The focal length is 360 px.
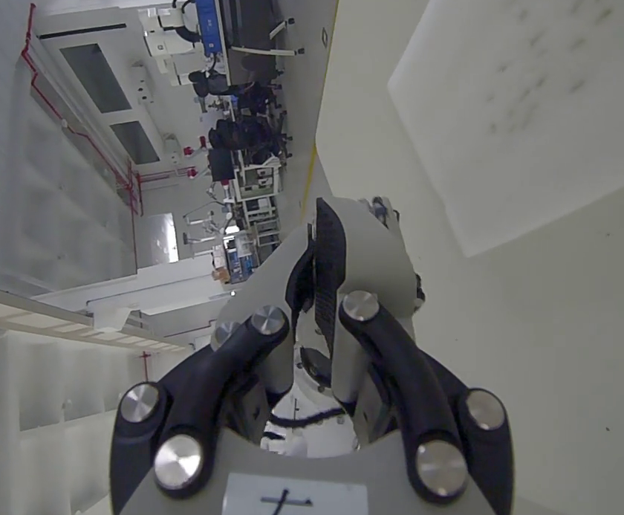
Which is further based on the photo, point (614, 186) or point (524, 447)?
point (524, 447)

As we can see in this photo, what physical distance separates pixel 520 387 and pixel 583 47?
0.854 ft

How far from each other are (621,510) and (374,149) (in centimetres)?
39.3

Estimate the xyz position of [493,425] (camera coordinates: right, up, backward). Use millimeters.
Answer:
(34, -31, -70)

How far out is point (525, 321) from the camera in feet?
0.929

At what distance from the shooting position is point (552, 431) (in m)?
0.290

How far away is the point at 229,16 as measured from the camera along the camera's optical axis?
2769mm

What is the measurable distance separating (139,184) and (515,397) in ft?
22.739

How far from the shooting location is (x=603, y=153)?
18.2cm

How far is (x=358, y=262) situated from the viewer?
3.86 inches

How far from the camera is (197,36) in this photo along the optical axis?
3678 mm

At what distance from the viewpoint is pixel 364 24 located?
0.389 m

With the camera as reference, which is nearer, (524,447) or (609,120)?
(609,120)

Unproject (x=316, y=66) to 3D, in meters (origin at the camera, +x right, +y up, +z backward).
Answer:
(0.055, 1.620, -2.849)

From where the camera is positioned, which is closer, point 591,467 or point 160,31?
point 591,467

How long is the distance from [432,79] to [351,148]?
23.2 centimetres

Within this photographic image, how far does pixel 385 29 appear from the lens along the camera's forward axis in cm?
35.1

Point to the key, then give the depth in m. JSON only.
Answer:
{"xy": [305, 284], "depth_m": 0.113}
